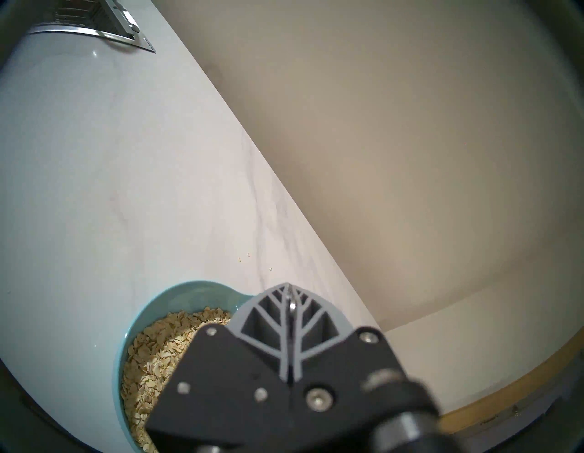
(1) Camera-to-cereal at column 158, row 347 range, in centimetres?
Solution: 18.6 cm
(2) is the blue bowl at column 177, row 291 closer than 50 cm to the camera
Solution: Yes
(3) Compute the depth of the point at column 206, row 415 in camera coordinates. Measure in centimetres.
Solution: 4.6 cm
(4) What is the depth value of the point at column 159, row 202, in centimetres?
Solution: 29.5 cm
(5) I'm wondering how far the blue bowl at column 177, row 291 is from the cereal at column 158, row 347. Measure in centimetres.
Solution: 5.5 cm
